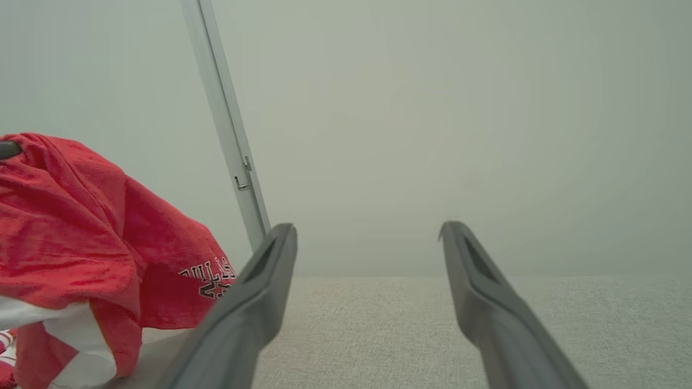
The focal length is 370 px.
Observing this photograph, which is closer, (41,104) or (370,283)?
(370,283)

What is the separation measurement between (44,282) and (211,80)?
0.608m

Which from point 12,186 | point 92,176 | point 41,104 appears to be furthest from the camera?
point 41,104

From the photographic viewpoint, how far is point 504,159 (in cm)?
61.1

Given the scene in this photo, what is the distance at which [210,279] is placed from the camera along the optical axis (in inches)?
14.23

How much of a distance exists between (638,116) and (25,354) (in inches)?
29.66

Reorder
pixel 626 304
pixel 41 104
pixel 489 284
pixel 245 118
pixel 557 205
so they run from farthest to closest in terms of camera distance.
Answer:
pixel 41 104
pixel 245 118
pixel 557 205
pixel 626 304
pixel 489 284

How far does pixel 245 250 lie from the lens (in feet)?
2.901

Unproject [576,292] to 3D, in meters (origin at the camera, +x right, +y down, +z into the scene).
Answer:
(0.236, 0.100, 0.367)

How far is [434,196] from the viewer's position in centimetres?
68.0

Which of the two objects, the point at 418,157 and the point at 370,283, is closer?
the point at 370,283

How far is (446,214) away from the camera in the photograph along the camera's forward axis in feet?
2.229

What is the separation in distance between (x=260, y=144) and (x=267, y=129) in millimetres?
38

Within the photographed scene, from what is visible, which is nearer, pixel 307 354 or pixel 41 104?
pixel 307 354

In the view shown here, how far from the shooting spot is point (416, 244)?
725 millimetres

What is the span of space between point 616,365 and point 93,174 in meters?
0.423

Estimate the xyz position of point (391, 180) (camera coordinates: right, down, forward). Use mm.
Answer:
(88, -26, 701)

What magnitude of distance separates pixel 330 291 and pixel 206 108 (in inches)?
20.68

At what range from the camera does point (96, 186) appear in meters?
0.290

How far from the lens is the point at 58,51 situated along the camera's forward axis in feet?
2.882

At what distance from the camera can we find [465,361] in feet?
0.982

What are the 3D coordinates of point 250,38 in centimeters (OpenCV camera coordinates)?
(-17.8, -29.4, 71.2)

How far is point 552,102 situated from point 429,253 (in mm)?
340
